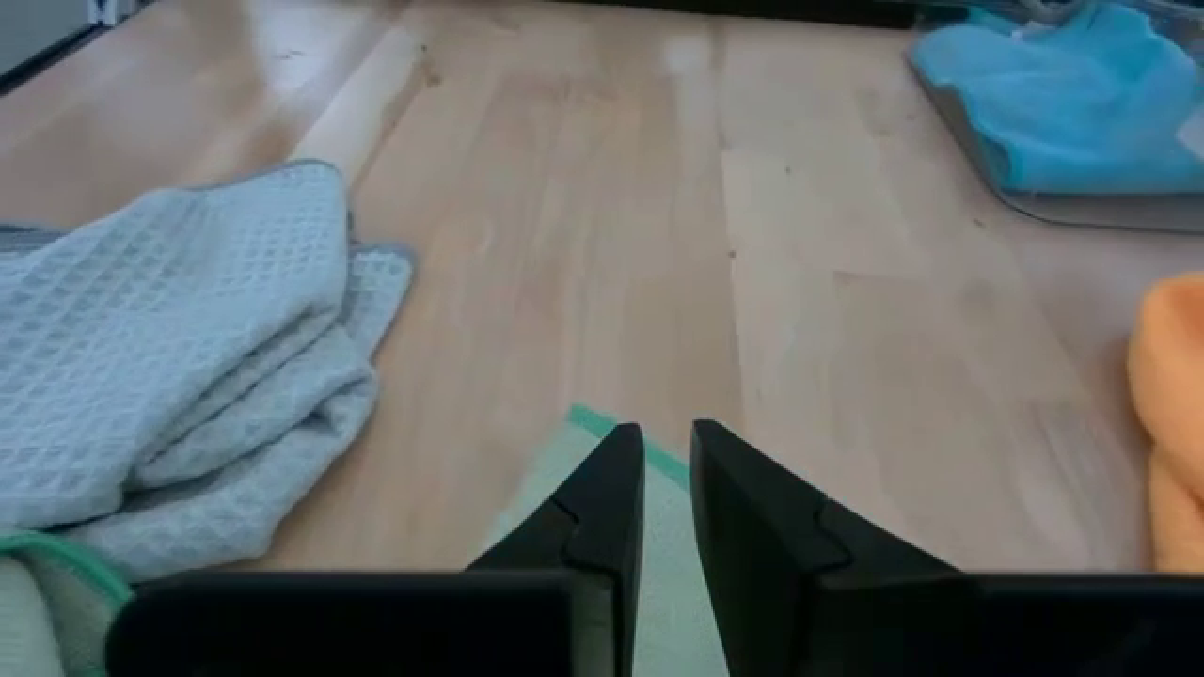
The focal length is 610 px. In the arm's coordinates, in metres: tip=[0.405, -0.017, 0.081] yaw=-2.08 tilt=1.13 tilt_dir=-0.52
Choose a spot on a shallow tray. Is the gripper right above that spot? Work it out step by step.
Shallow tray: at (1080, 204)
Going straight down, the gripper lands at: (631, 624)
Error right in the picture ~ 0.247 m
Error up in the picture ~ 0.219 m
Picture right, in the arm's axes = (cos(yaw), sin(yaw)) = (cos(-2.08), sin(-2.08)) = (-0.487, -0.873)
Picture up, in the arm's axes = (-sin(yaw), cos(yaw)) = (0.873, -0.487)
Move = error right * picture right + error up * picture up = 0.247 * (-0.487, -0.873) + 0.219 * (0.873, -0.487) = (0.071, -0.322) m
Goal = tip + move = (0.405, -0.017) + (0.071, -0.322) = (0.476, -0.339) m
Length of the move = sqrt(0.071**2 + (-0.322)**2) = 0.330 m
Lined up (within 0.02 m)? 0.330 >= 0.02, so no
